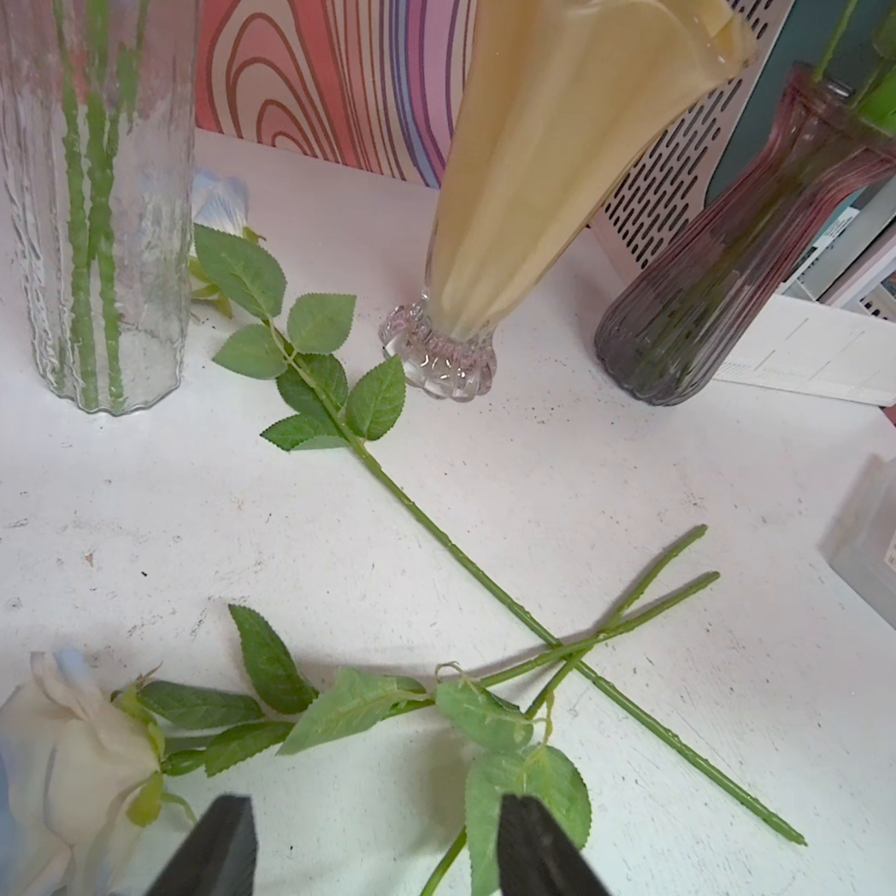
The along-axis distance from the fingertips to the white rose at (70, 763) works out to 5.6 centimetres.
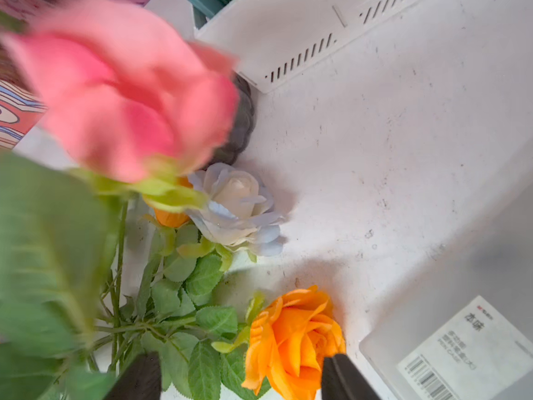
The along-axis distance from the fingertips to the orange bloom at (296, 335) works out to 6.8 centimetres.
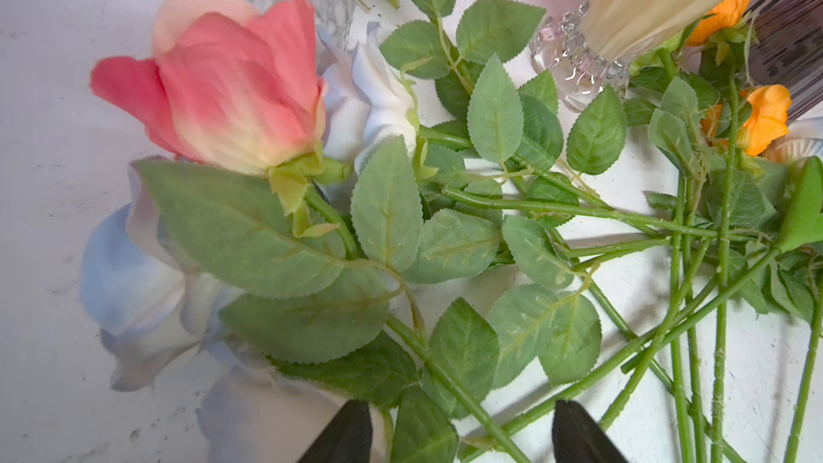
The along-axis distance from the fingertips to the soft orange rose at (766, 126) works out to 24.2 centimetres.
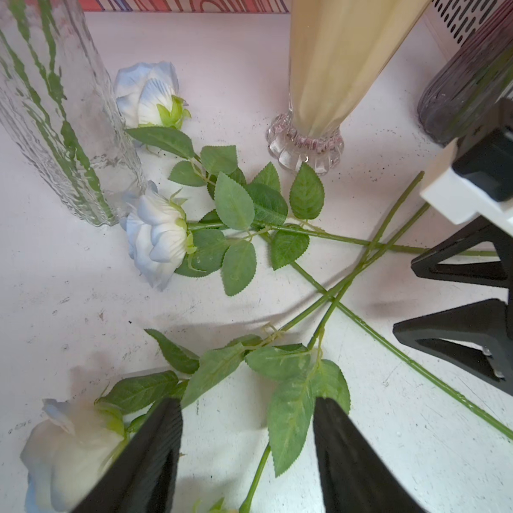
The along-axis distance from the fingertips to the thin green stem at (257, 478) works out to 5.7 centimetres.
